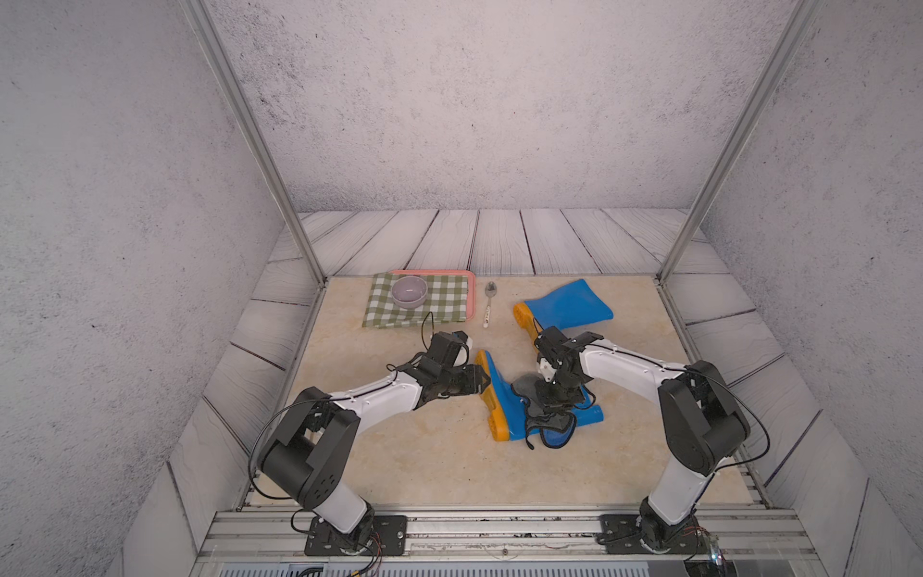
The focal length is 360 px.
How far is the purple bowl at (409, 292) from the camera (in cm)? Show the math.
Real size ≈ 11.8 cm
Edge pixels: (391, 289), (427, 295)
Size in the image = √((427 - 391)² + (295 - 289)²) = 36 px
Depth = focal length · real size / size in the image = 360 · 11.8 / 36 = 118.0 cm
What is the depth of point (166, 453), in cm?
64.4
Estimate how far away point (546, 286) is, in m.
1.206
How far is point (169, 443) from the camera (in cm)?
65.0
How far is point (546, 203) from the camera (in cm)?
106.7
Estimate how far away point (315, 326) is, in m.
1.113
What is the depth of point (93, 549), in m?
0.524
